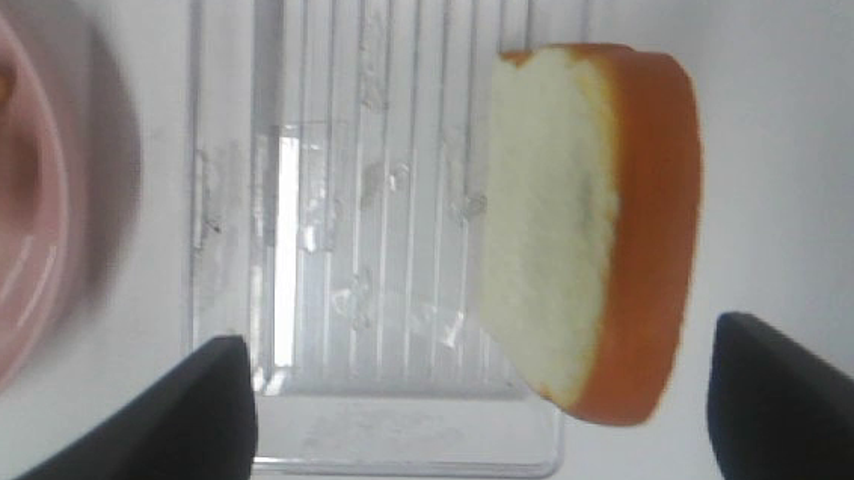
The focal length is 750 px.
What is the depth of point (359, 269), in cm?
30.6
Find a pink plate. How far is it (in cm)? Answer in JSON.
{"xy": [33, 195], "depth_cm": 29.9}
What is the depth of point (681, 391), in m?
0.309
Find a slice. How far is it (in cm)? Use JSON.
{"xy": [593, 153], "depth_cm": 18.8}
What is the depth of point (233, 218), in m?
0.305
